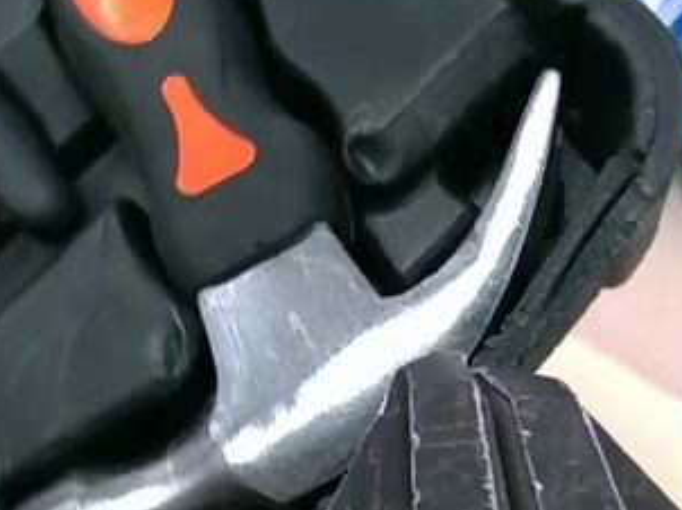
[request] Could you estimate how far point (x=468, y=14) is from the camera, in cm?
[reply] 13.8 cm
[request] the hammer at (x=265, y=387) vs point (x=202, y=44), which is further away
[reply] Point (x=202, y=44)
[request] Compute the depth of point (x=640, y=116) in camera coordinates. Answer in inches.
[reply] 4.7 in
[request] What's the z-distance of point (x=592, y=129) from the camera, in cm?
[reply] 13.2 cm
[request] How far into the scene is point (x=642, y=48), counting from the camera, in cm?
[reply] 12.3 cm
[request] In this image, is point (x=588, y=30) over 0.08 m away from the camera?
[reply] Yes
